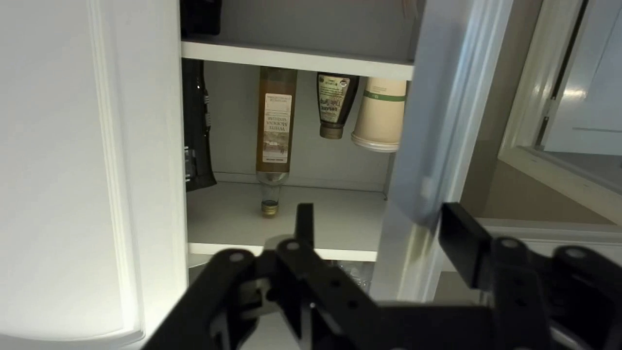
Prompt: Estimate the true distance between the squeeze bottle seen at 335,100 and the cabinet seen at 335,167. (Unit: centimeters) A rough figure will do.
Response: The distance separating the squeeze bottle seen at 335,100 and the cabinet seen at 335,167 is roughly 22 cm.

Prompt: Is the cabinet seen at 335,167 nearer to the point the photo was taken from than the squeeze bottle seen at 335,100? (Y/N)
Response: N.

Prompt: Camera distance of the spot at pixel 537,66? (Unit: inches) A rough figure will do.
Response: The range from the camera to the spot at pixel 537,66 is 63 in.

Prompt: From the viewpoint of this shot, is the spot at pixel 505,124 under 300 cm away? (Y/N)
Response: Y.

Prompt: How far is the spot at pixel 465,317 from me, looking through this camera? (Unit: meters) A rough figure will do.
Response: Looking through the camera, the spot at pixel 465,317 is about 0.09 m away.

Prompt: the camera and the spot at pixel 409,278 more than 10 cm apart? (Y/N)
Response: Y.

